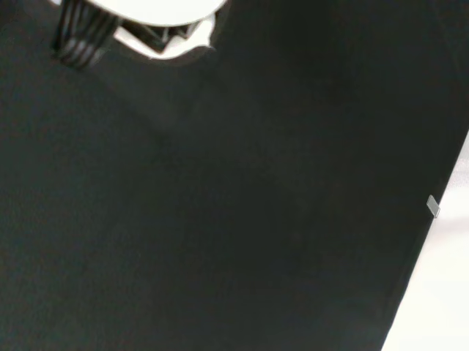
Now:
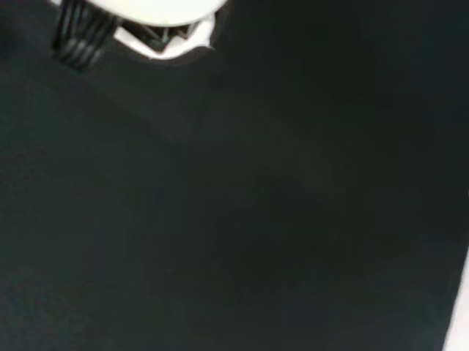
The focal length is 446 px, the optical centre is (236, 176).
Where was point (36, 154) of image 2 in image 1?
[21, 128]
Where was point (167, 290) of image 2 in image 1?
[136, 274]
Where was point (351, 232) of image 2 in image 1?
[314, 231]
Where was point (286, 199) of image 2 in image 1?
[258, 196]
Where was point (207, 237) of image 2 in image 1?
[180, 225]
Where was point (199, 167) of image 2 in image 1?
[180, 157]
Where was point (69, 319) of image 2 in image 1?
[37, 294]
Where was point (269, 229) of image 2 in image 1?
[239, 223]
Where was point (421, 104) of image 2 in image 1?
[393, 116]
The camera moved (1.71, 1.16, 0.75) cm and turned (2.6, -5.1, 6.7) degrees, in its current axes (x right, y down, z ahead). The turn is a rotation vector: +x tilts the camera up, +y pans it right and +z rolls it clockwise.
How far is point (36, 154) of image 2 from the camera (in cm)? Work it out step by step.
In image 1: (21, 128)
Lens distortion: small
Without the rotation = (21, 128) rotated by (-2.6, 5.1, -6.7) degrees = (66, 172)
Disparity in x = 66 − 36 = 30 px
Pixels from centre = 66 − 236 = -170 px
Depth = (focal length × move right − pixels from centre × move ahead) ÷ disparity = (446 × 1.71 − (-170) × 0.75) ÷ 30 = (762.66 − (-127.5)) ÷ 30 = 890.16 ÷ 30 = 29.7 cm
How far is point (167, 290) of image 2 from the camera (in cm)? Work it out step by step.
In image 1: (136, 274)
Lens distortion: small
Without the rotation = (136, 274) rotated by (-2.6, 5.1, -6.7) degrees = (189, 303)
Disparity in x = 189 − 167 = 22 px
Pixels from centre = 189 − 236 = -47 px
Depth = (focal length × move right − pixels from centre × move ahead) ÷ disparity = (446 × 1.71 − (-47) × 0.75) ÷ 22 = (762.66 − (-35.25)) ÷ 22 = 797.91 ÷ 22 = 36.3 cm
